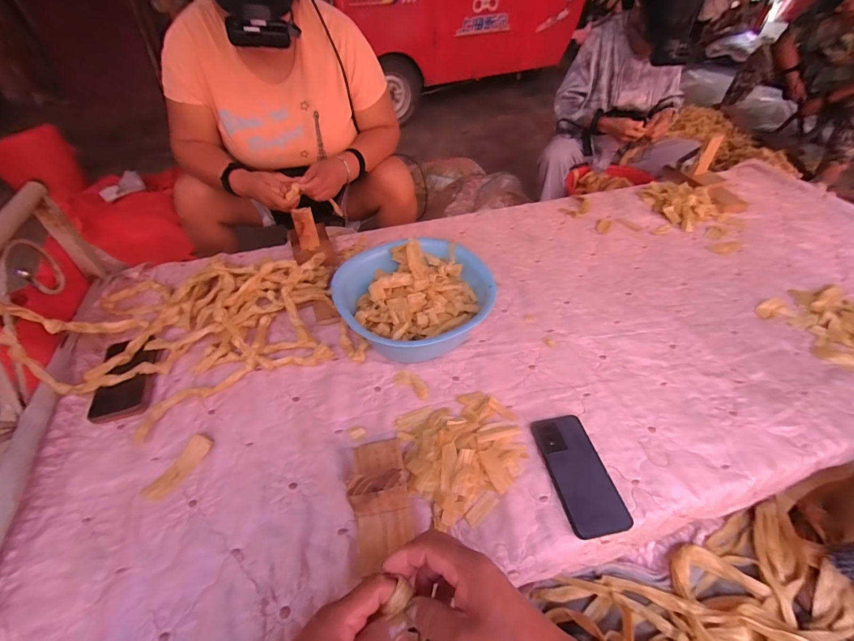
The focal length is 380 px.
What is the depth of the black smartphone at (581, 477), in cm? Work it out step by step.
Edge pixels: (553, 417), (607, 535)
Real size parallel to the image plane ≈ 18.2 cm
Size in pixels = √((607 − 553)² + (535 − 417)²) = 130 px
Distance = focal length × real size ÷ size in pixels = 380 × 18.2 ÷ 130 = 53.2 cm
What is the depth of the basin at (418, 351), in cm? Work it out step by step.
Edge pixels: (330, 295), (496, 295)
Real size parallel to the image plane ≈ 30.9 cm
Size in pixels = 496 − 330 = 166 px
Distance = focal length × real size ÷ size in pixels = 380 × 30.9 ÷ 166 = 70.7 cm
